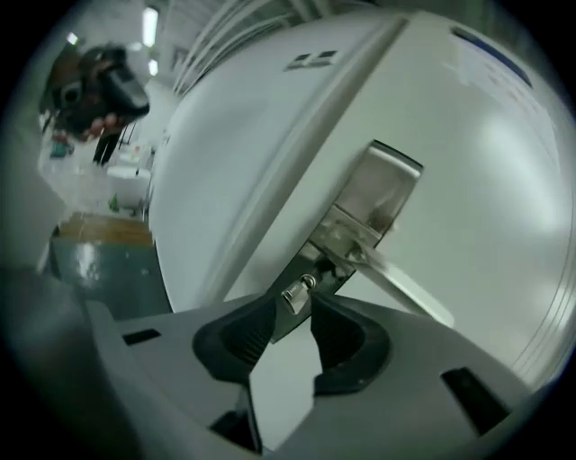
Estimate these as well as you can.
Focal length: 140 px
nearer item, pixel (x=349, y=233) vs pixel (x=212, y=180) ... pixel (x=349, y=233)
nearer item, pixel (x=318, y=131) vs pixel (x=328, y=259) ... pixel (x=328, y=259)
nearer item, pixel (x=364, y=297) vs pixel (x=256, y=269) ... pixel (x=364, y=297)
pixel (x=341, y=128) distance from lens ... 16.7 centimetres
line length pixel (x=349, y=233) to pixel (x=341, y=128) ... 15.2 centimetres
